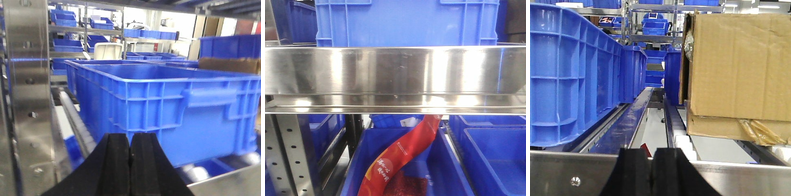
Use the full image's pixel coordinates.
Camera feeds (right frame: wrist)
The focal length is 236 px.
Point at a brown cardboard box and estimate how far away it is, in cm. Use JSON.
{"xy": [741, 70], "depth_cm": 36.3}
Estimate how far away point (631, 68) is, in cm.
70.6
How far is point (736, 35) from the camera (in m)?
0.36
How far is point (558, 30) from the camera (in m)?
0.27
